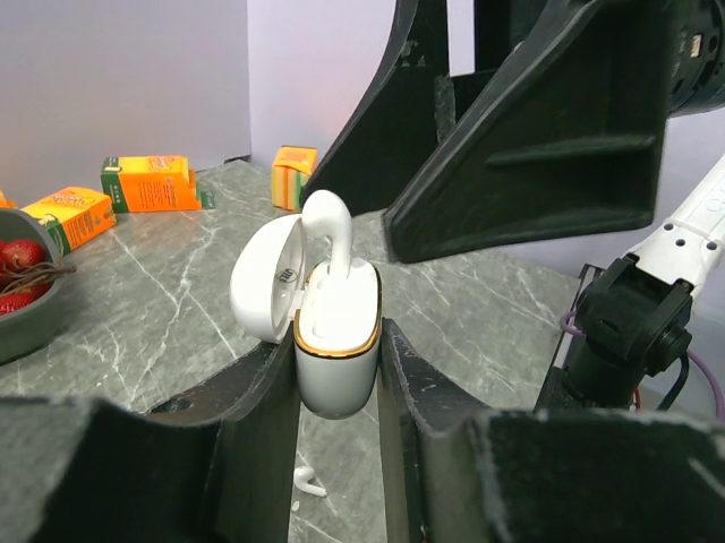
distance the surface at (117,189) and the surface at (689,324)
Measure in centimetres.
84.5 cm
the surface at (689,324) vs the surface at (449,252), which is further away
The surface at (689,324)
How far is it from the surface at (687,252) over to the surface at (182,238) in centimetres?
60.9 cm
How far away from the viewer does the surface at (323,364) sit in centimetres?
10.8 cm
What is the distance between the surface at (323,364) and the surface at (449,252), measured point to point in centimetres?
4.4 cm
Need the camera-distance difference: the surface at (182,238) minus the surface at (687,252). Measure in centimetres.
28.6 cm
Checking: how far is the surface at (117,189) from my camera right now in centimetres?
67.5 cm
